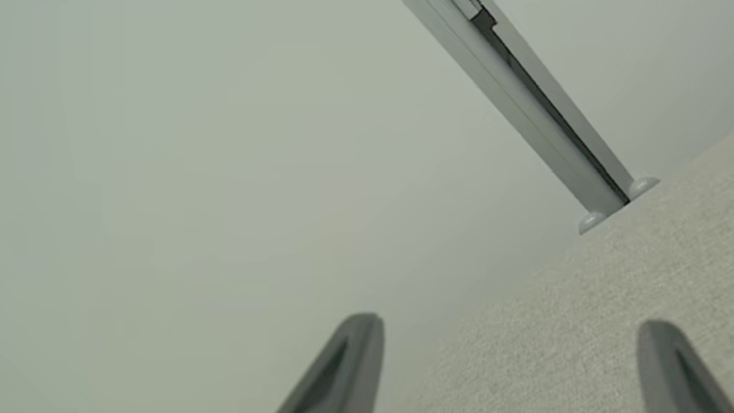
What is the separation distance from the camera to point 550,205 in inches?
27.75

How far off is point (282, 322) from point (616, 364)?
65.5 centimetres

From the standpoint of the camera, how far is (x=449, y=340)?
45.0 centimetres

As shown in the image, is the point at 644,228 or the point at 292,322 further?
the point at 292,322

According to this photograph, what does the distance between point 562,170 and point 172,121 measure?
426 mm

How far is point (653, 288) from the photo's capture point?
0.289 m

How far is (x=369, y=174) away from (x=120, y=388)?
0.545 metres

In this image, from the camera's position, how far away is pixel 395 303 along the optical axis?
81.7cm

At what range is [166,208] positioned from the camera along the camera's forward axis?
83.7 cm

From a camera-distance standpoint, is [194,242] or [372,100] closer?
[372,100]

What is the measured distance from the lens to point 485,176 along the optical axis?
711 millimetres

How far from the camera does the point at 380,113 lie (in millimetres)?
711

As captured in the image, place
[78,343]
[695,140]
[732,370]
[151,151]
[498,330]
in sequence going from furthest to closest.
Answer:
[78,343]
[151,151]
[695,140]
[498,330]
[732,370]

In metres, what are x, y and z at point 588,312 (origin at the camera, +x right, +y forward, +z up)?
(0.115, 0.322, -0.054)

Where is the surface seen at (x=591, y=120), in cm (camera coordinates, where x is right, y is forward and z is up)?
(22.9, 65.2, 9.2)

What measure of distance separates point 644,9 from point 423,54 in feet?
0.712

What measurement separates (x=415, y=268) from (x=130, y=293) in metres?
0.386

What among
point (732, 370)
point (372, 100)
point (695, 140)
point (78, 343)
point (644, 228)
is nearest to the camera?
point (732, 370)

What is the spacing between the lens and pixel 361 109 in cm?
71.4

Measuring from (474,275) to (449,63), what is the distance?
250mm

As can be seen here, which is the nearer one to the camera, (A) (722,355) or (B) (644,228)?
(A) (722,355)

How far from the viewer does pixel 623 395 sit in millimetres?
248

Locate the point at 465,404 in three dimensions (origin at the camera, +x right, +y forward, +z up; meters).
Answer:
(0.053, 0.348, -0.109)
